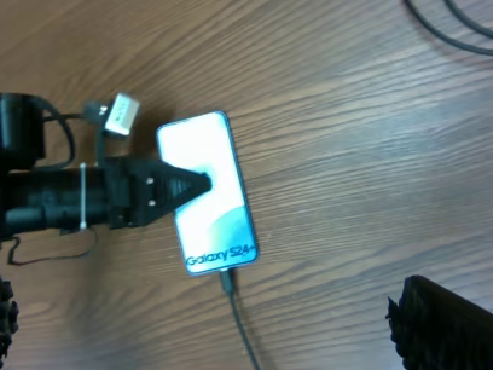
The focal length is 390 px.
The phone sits 31.7 cm from the gripper's fingertips.
